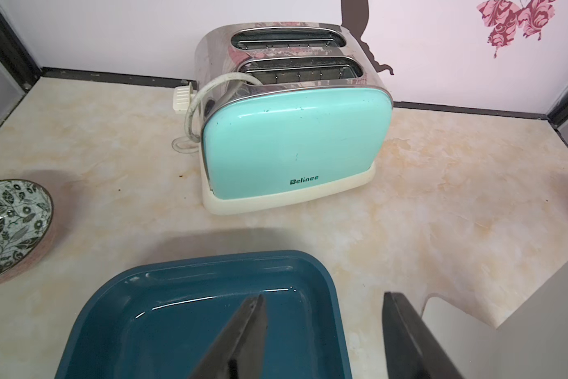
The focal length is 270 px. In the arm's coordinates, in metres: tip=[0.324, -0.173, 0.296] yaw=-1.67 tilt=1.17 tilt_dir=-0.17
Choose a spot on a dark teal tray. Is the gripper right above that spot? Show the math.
Dark teal tray: pixel (147, 325)
Going straight down, the gripper lands at: (276, 374)
Offset right in the image ~ -0.149 m
Offset up in the image ~ 0.039 m
Image right, in the arm's axes = (cos(yaw), sin(yaw)) = (cos(-1.67), sin(-1.67)) = (-0.099, -0.995)
Image up, in the arm's axes = (-sin(yaw), cos(yaw)) = (0.995, -0.099)
Move = offset right * image right + offset up * image up = -0.149 * (-0.099, -0.995) + 0.039 * (0.995, -0.099) = (0.054, 0.144) m
New position = tip + move = (0.324, -0.173) + (0.054, 0.144) = (0.378, -0.029) m
Distance to move = sqrt(0.054**2 + 0.144**2) = 0.154 m
Lined up (within 0.02 m)? 0.154 >= 0.02, so no
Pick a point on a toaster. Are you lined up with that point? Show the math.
Toaster: pixel (292, 133)
Going straight down, the gripper lands at: (276, 374)
Offset right in the image ~ -0.011 m, ignoring height (the point only appears right of the landing spot because of the viewpoint)
Offset up in the image ~ 0.202 m
Image right, in the arm's axes = (cos(yaw), sin(yaw)) = (cos(-1.67), sin(-1.67)) = (-0.099, -0.995)
Image up, in the arm's axes = (-sin(yaw), cos(yaw)) = (0.995, -0.099)
Move = offset right * image right + offset up * image up = -0.011 * (-0.099, -0.995) + 0.202 * (0.995, -0.099) = (0.202, -0.009) m
New position = tip + move = (0.324, -0.173) + (0.202, -0.009) = (0.526, -0.182) m
Distance to move = sqrt(0.202**2 + (-0.009)**2) = 0.202 m
Lined up (within 0.02 m)? 0.202 >= 0.02, so no
